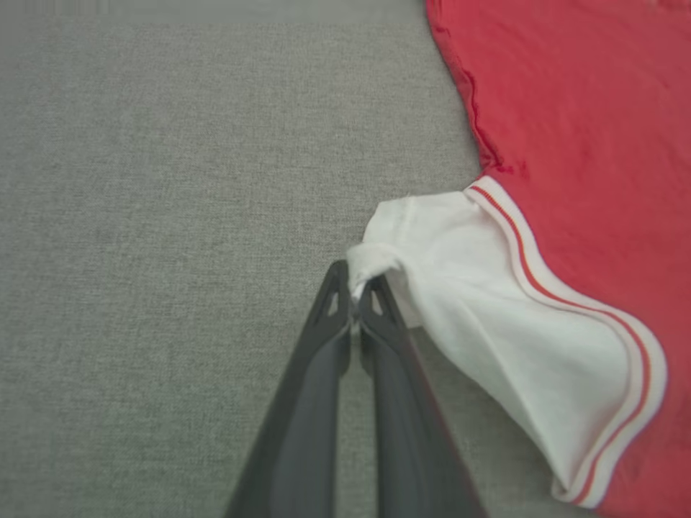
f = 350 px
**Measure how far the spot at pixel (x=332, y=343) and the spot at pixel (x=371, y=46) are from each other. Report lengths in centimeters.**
around 22.3 centimeters

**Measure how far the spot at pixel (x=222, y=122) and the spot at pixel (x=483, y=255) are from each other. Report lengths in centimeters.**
around 14.9 centimeters

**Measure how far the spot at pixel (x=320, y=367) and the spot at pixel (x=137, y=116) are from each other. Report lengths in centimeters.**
around 18.6 centimeters

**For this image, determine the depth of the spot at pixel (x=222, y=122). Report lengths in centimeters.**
around 18.5 centimeters

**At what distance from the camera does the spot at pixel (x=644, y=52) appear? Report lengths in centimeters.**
around 25.8 centimeters

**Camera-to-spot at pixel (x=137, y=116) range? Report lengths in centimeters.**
around 18.4 centimeters

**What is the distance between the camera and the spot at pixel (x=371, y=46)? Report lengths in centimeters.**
around 22.9 centimeters

